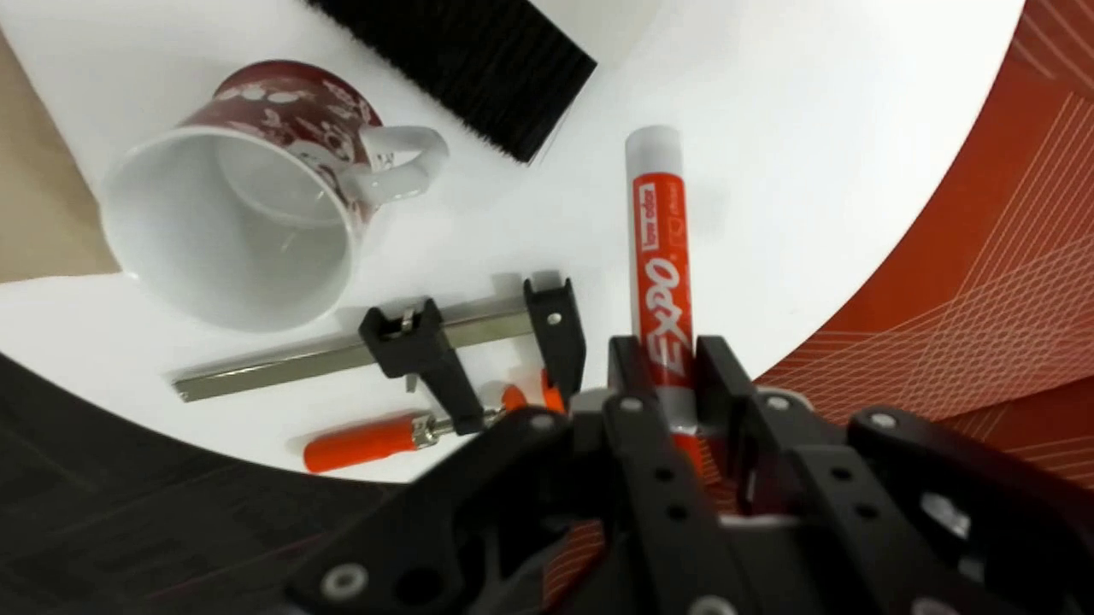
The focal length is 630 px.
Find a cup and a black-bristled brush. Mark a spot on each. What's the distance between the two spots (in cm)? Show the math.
Cup: at (241, 199), depth ≈ 31.8 cm
Black-bristled brush: at (480, 49), depth ≈ 27.4 cm
Difference in the image plane ≈ 13.9 cm
Depth difference = 31.8 − 27.4 = 4.4 cm
Distance = √(difference in the image plane² + depth difference²) = √(13.9² + 4.4²) = 14.6 cm
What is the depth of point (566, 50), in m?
0.28
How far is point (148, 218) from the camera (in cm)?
25.2
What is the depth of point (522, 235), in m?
0.35
